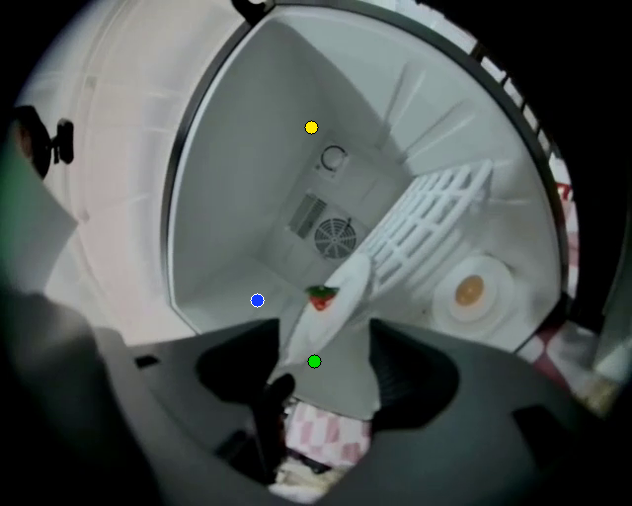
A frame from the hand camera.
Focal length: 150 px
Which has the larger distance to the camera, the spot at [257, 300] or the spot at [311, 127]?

spot at [257, 300]

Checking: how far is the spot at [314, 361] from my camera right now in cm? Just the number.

24.3

